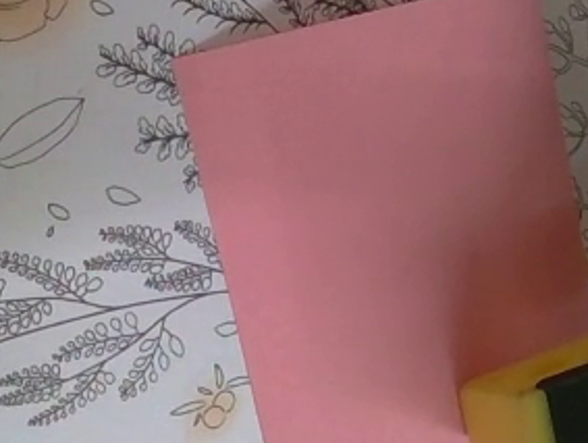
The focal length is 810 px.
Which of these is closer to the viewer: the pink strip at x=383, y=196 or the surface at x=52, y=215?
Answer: The surface at x=52, y=215
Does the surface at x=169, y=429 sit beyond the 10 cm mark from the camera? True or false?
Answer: True
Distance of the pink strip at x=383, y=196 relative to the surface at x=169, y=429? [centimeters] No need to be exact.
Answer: 7 cm
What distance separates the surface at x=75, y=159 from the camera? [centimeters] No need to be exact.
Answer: 15 cm
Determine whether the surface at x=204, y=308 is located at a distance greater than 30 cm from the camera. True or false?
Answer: False
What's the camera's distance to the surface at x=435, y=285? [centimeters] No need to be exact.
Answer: 18 cm
